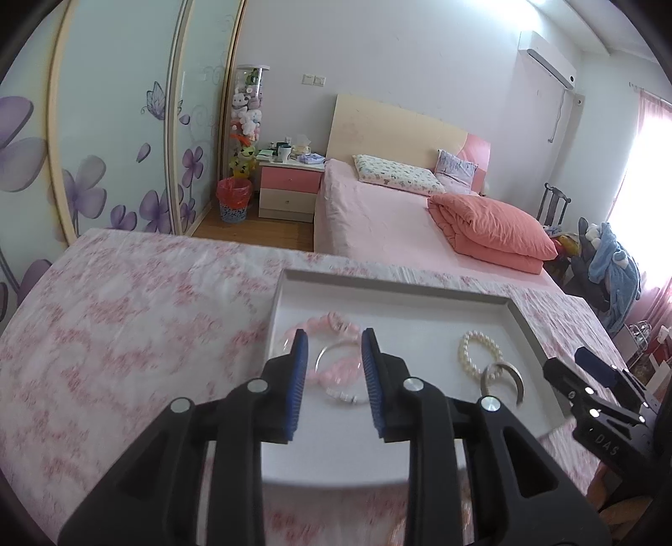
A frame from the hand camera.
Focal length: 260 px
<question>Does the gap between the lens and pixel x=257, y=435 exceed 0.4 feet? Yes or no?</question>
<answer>no</answer>
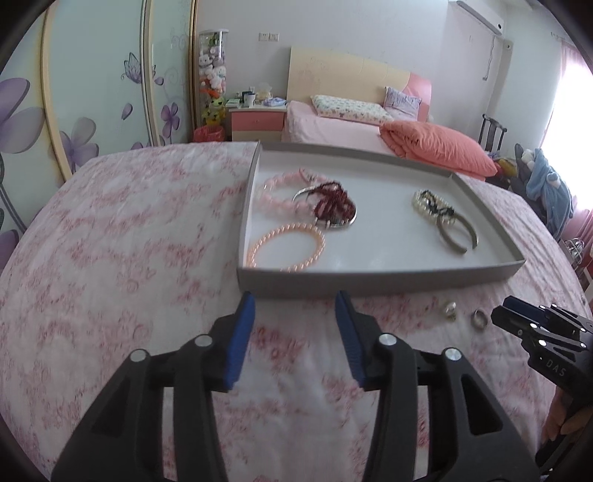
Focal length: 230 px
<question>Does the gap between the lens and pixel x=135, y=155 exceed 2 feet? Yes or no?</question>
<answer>no</answer>
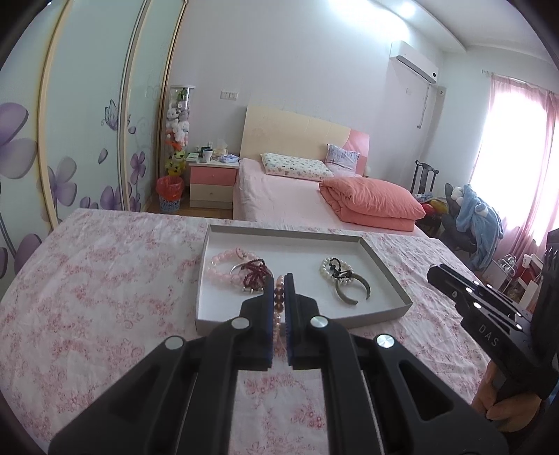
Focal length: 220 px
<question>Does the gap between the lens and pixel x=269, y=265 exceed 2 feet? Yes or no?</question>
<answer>no</answer>
